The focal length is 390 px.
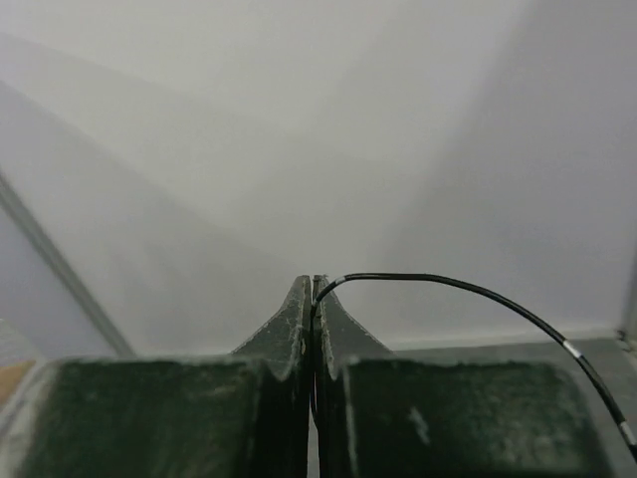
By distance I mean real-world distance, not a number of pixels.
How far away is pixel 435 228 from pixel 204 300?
0.549 m

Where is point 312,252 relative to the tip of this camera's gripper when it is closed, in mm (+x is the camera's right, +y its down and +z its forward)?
(-7, 8, 643)

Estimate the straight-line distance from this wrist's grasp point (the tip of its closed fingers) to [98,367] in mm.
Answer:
117

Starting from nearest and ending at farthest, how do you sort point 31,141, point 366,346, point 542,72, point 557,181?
point 366,346 → point 542,72 → point 557,181 → point 31,141

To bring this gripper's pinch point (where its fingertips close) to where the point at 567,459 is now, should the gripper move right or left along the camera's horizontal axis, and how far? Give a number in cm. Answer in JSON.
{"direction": "right", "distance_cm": 2.1}

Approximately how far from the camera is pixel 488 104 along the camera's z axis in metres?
0.583

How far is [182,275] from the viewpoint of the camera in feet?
2.904

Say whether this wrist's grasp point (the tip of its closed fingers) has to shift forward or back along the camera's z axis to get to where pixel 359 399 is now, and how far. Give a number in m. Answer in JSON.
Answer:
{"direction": "back", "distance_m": 0.116}

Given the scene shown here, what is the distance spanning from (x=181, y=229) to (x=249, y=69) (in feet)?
1.203

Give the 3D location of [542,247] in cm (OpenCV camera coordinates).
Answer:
(41.0, 1.4, 70.0)

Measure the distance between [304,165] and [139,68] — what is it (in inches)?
12.38

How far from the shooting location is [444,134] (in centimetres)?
62.1

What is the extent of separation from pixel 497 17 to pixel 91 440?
0.641 metres

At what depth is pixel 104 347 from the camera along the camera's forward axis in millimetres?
1012

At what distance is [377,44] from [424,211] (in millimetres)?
291

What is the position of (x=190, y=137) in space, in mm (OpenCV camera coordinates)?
(-226, -182, 694)

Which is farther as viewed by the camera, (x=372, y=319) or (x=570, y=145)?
(x=372, y=319)

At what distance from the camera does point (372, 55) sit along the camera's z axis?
0.572 meters

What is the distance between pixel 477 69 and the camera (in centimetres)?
56.0

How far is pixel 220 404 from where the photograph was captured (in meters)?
0.031

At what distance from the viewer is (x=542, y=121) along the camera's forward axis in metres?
0.585

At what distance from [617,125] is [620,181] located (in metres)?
0.096

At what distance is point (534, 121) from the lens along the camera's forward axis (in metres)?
0.587

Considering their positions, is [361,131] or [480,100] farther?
[361,131]

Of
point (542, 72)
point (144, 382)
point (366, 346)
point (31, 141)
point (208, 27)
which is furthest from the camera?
point (31, 141)

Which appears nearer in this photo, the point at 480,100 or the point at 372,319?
the point at 480,100

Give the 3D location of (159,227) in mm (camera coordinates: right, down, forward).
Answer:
(-332, -26, 821)
